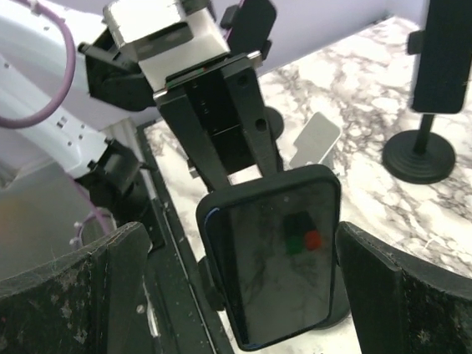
1. If the wrist camera were remounted upside down, on which side of the phone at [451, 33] would the gripper show up in its photos, right or left?
right
2. Would the right arm have the shorter reach to the marble, if arms stood at the photo's left and right edges?
yes
3. Which side edge of the image, right or left, would the marble reach if pushed sideways along the longest route out?
left
4. To push the phone off the farther of the photo's left and right edges, which side of it do I poke, right or left?
right
5. If you read the image row by row starting at the top edge, which of the marble or the phone comes up first?
the phone
